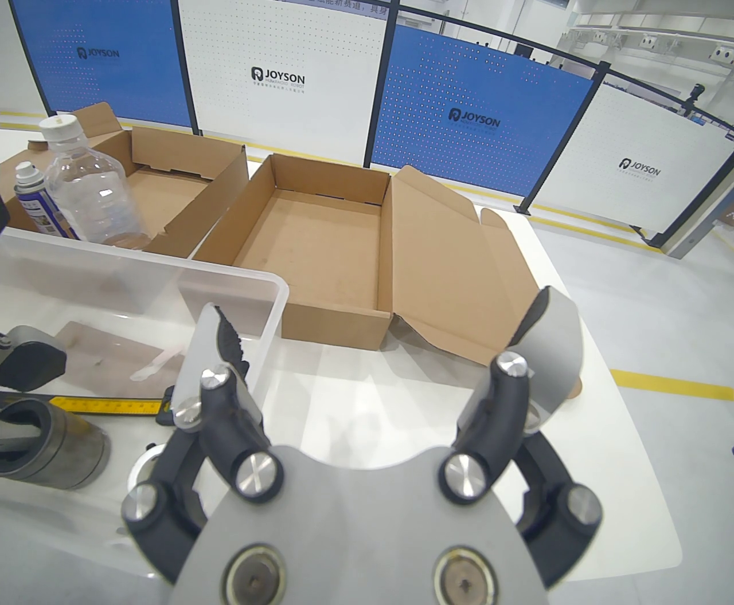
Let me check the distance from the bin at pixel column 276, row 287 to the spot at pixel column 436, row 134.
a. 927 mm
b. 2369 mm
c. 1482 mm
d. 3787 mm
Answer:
b.
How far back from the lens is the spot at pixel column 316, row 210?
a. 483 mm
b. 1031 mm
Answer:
a.
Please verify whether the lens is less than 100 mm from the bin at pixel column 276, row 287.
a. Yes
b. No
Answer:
b.
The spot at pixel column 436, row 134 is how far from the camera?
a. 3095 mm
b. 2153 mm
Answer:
b.
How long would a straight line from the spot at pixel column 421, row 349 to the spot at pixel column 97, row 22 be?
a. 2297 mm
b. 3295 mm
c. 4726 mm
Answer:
b.
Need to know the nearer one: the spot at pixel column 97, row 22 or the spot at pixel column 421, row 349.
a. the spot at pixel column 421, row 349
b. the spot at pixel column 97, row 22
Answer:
a.
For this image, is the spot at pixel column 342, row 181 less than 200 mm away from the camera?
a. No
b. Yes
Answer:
a.
